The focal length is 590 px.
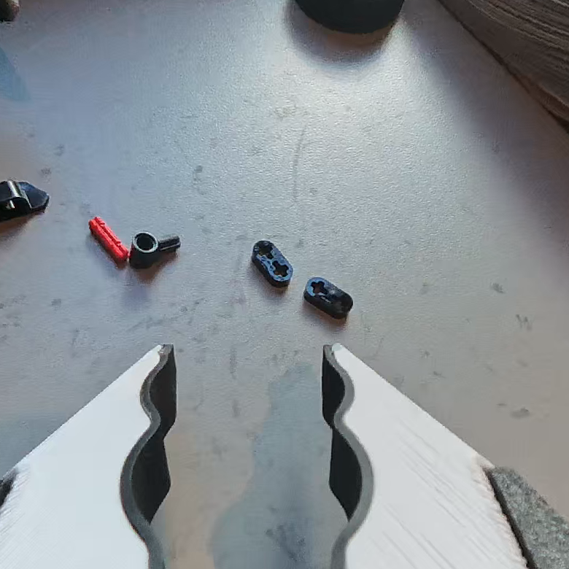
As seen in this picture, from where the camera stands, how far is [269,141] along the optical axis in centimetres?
21.3

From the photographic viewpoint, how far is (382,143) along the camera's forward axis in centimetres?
22.2

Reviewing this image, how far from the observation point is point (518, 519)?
0.269ft

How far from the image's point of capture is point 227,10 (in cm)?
24.1

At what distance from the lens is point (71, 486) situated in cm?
8.5

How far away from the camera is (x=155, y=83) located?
217 millimetres
